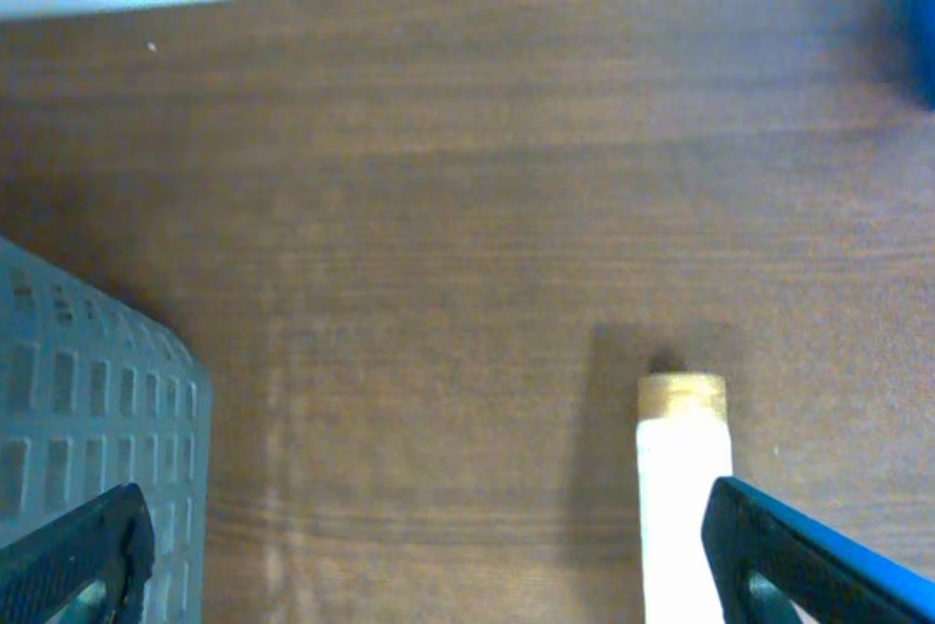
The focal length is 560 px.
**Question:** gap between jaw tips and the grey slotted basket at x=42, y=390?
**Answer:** My estimate: 0.19 metres.

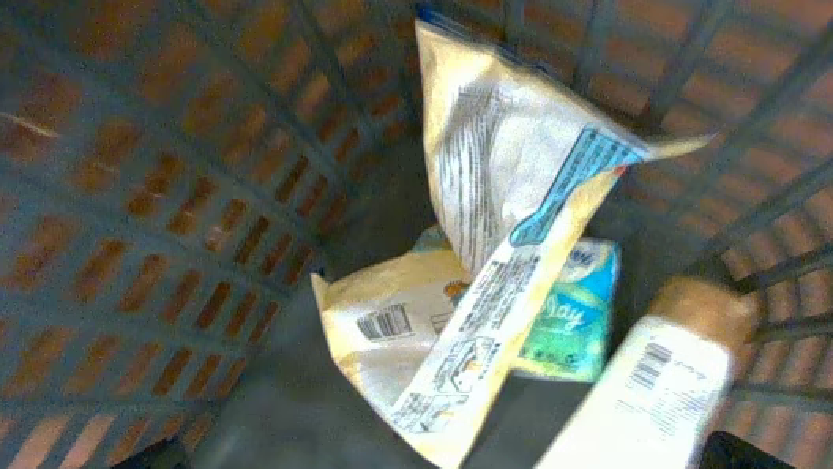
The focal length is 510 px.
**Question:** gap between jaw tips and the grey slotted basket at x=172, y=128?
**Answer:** My estimate: 0.15 metres.

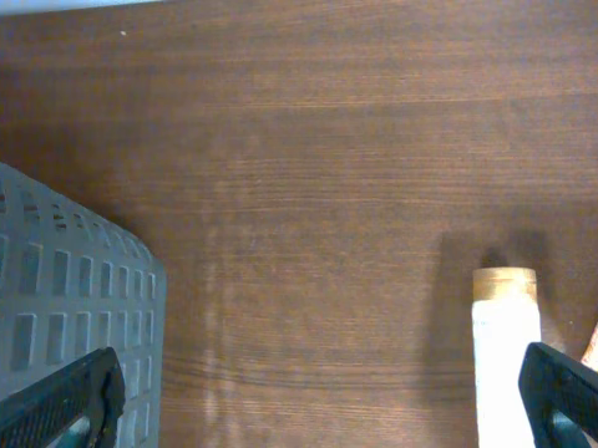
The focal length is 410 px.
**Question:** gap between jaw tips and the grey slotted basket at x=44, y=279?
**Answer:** My estimate: 0.19 metres.

